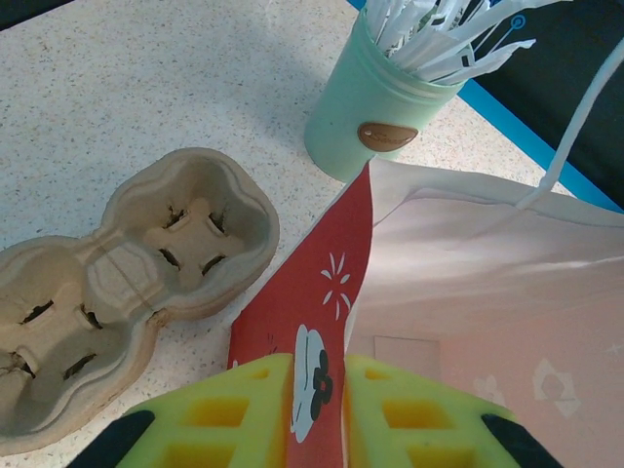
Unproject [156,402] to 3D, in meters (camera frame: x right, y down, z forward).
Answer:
(-0.027, 0.030, 0.067)

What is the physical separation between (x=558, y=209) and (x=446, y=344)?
25.1 centimetres

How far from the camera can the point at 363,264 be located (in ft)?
0.321

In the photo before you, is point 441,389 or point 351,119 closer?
point 441,389

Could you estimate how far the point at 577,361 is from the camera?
0.753 feet

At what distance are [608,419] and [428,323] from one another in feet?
0.416

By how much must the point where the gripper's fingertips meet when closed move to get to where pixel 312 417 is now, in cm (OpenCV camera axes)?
(-0.1, 1.8, 1.4)

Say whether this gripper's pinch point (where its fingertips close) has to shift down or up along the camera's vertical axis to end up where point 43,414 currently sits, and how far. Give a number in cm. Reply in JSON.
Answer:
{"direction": "down", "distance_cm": 6.5}

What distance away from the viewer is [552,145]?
57.9 centimetres

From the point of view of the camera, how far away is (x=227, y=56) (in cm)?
44.0

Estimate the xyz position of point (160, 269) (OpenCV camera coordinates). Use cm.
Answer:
(-9.8, 2.3, 24.6)

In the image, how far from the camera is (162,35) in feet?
1.383

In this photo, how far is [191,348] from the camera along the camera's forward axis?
1.027 feet

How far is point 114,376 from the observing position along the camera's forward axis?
0.213 meters

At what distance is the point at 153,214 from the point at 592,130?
1.935 ft

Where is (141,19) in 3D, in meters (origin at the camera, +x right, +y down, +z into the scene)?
(-0.191, -0.241, 0.421)

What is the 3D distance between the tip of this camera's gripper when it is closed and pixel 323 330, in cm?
1.9

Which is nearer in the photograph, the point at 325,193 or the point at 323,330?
the point at 323,330

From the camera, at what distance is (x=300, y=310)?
0.456 feet

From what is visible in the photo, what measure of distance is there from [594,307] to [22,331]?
1.155 feet

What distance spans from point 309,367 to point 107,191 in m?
0.299

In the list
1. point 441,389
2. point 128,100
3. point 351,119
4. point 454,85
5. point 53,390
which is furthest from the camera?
point 128,100

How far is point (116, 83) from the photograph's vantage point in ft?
1.252

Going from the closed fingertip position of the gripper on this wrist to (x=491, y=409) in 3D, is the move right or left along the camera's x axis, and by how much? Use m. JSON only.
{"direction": "right", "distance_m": 0.030}

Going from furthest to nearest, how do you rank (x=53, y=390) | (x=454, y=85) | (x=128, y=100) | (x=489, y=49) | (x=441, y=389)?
1. (x=489, y=49)
2. (x=128, y=100)
3. (x=454, y=85)
4. (x=53, y=390)
5. (x=441, y=389)

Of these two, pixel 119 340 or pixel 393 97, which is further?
pixel 393 97

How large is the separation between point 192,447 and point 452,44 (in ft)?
0.844
